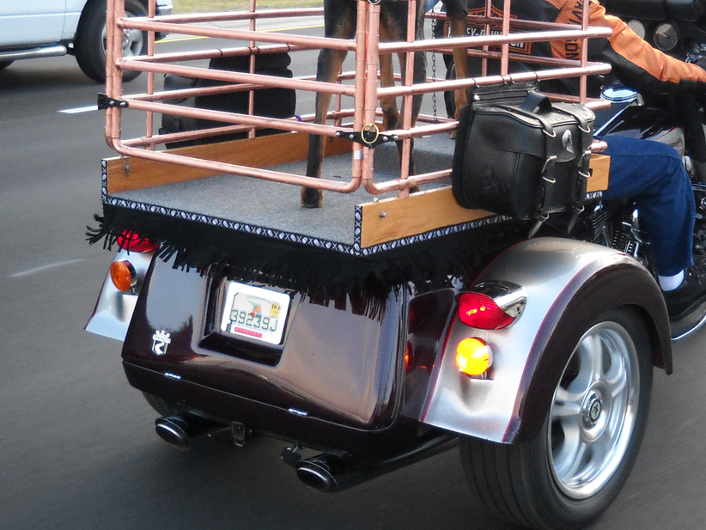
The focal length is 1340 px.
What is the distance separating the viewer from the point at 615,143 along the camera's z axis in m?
4.22

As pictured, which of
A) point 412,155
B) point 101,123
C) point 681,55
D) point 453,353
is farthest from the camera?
point 101,123

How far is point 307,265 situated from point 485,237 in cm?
53

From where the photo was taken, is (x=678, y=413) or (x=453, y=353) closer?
(x=453, y=353)

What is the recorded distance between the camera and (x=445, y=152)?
14.7 feet

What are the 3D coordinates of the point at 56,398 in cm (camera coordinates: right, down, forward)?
(-105, 47, 486)

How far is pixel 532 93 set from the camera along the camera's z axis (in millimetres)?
3434

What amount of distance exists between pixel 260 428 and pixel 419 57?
4.90 feet

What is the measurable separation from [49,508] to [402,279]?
134cm

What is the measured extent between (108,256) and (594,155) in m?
3.46

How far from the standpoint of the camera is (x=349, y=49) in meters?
3.12

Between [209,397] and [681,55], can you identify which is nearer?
[209,397]

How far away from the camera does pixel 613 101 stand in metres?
4.36

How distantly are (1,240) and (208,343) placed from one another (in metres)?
3.75

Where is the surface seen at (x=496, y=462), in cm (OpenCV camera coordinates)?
(37, 52, 350)

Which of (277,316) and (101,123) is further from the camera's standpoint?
(101,123)

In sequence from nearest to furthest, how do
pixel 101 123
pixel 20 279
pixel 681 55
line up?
pixel 681 55 → pixel 20 279 → pixel 101 123

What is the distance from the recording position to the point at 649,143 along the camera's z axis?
14.2ft

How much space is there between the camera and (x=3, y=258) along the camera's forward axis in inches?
267

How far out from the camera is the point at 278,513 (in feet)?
12.9

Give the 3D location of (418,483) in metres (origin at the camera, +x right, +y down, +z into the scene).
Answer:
(0.20, 0.67, 4.13)

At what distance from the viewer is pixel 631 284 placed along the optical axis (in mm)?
3723

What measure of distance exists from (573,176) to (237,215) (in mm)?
899
